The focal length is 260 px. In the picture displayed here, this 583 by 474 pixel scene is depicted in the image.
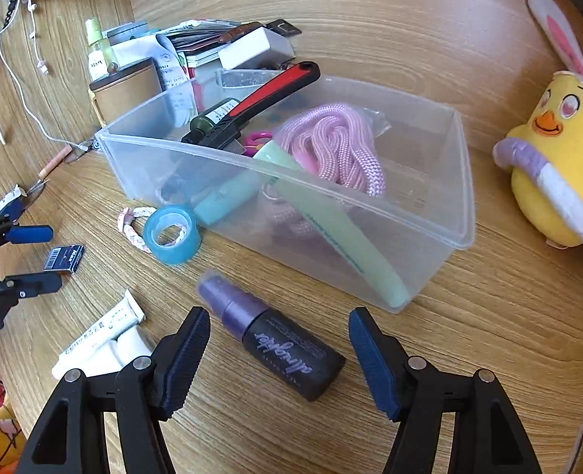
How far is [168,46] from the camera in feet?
0.724

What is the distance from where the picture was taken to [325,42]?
26.3 cm

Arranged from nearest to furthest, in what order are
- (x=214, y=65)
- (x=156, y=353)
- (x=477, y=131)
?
(x=156, y=353) < (x=477, y=131) < (x=214, y=65)

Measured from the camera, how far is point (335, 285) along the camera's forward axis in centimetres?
14.3

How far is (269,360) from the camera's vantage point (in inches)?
3.98

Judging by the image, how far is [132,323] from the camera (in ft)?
0.415

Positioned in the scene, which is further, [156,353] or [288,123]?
[288,123]

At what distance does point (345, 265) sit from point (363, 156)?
0.068 meters

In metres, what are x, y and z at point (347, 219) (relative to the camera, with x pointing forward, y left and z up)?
(0.100, -0.022, 0.007)

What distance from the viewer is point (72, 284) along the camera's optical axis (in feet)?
0.495

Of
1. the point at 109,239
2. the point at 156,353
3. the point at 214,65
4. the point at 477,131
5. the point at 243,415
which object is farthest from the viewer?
the point at 214,65

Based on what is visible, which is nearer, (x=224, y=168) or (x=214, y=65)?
(x=224, y=168)

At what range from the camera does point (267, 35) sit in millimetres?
231

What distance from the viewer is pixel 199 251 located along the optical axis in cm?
17.0

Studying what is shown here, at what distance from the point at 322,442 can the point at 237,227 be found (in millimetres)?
129

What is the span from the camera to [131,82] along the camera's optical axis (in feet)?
0.699

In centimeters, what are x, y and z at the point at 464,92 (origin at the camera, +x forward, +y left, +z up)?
(22.2, -21.3, 17.9)

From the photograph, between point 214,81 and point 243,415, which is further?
point 214,81

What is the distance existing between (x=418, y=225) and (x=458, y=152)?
0.077 meters

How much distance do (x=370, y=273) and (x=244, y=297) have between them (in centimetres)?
6.3

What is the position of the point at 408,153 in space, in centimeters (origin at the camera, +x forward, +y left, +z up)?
(21.4, -11.0, 7.9)

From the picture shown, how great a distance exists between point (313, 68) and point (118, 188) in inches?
9.12

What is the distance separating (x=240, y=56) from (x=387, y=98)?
18.9 cm
